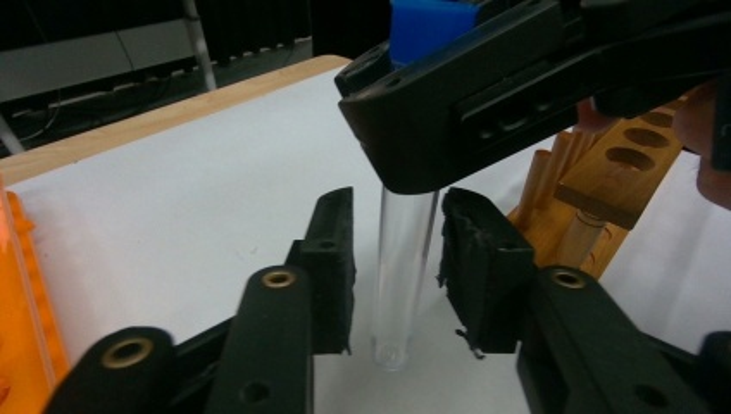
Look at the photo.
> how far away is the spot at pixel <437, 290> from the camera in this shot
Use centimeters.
23.0 cm
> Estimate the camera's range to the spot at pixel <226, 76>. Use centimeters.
207.1 cm
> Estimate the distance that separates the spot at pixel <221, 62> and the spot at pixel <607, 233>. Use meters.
2.311 m
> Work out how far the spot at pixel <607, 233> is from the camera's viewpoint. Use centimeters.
24.7 cm
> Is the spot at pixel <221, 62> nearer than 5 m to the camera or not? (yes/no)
yes
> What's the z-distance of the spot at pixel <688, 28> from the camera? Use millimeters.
82 mm
